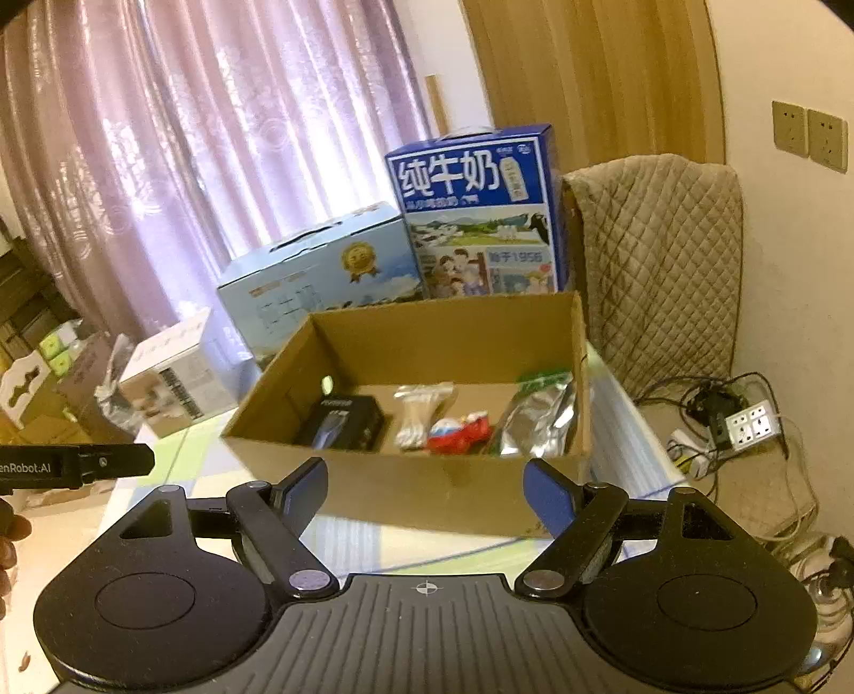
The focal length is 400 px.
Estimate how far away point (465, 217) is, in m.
0.52
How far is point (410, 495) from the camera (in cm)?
32.3
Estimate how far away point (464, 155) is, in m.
0.46
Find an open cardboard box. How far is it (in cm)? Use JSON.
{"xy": [406, 490], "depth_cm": 31.9}
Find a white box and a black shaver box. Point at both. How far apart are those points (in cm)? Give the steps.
White box: pixel (171, 373), depth: about 54.0 cm
Black shaver box: pixel (344, 422), depth: about 45.7 cm
Offset across the image: about 31.3 cm
Depth offset = 54.0 - 45.7 = 8.3 cm
Distance = sqrt(offset across the image^2 + depth offset^2) = sqrt(31.3^2 + 8.3^2) = 32.4 cm
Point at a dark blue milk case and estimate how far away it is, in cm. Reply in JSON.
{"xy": [475, 213], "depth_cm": 51.2}
